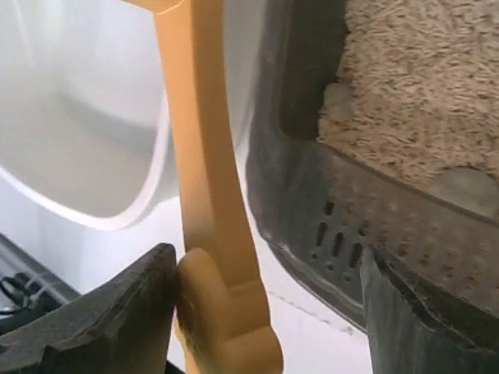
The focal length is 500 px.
**Question:** Operator question: is the handle located at (x=204, y=146) to the gripper's left in this view? True or false?
**Answer:** True

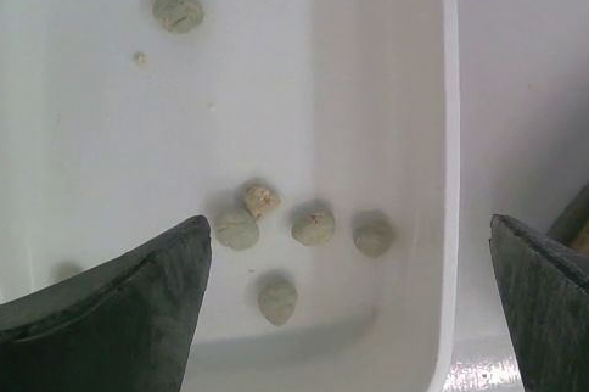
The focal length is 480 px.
**Question:** Operator question: is the white tub located at (x=444, y=121) to the gripper's left in this view? True or false?
**Answer:** False

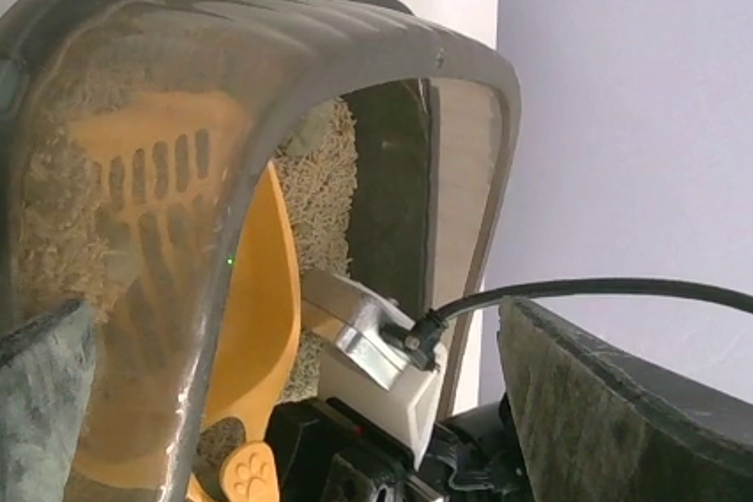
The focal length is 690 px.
**Question:** Operator question: is the scoop located at (x=248, y=336) to the gripper's left in this view? True or false?
**Answer:** True

